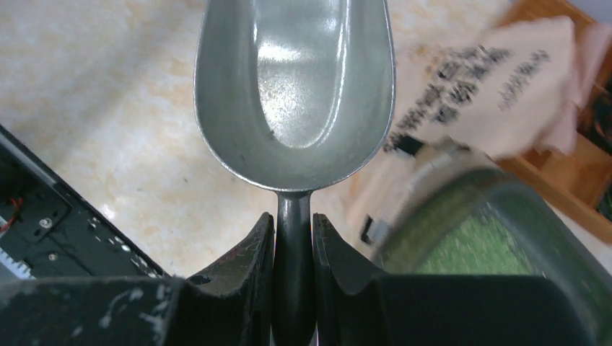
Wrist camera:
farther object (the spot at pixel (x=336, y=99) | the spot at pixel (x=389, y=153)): the spot at pixel (x=389, y=153)
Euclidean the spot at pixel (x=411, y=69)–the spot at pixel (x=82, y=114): 48.4 centimetres
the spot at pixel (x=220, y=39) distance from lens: 14.0 centimetres
